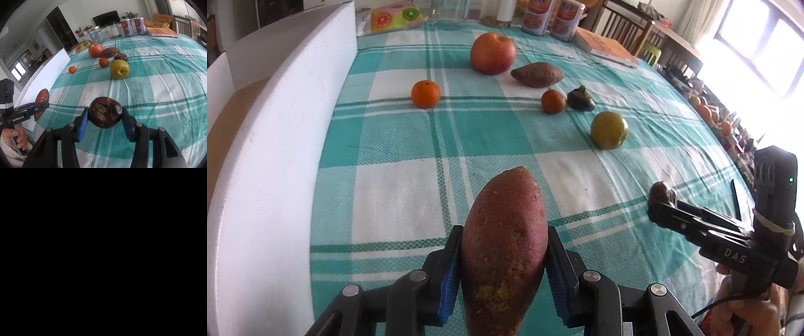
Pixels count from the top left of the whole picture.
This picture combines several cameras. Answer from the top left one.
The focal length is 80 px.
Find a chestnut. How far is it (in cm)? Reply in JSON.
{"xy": [105, 111], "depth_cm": 10.2}
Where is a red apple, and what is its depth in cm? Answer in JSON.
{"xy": [95, 50], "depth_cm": 30.5}
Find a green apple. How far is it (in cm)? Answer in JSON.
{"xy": [119, 69], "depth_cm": 17.2}
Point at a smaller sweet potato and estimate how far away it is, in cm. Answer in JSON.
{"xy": [108, 52], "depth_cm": 27.4}
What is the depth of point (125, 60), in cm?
22.8
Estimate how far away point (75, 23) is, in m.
2.11
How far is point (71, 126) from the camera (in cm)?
7.1
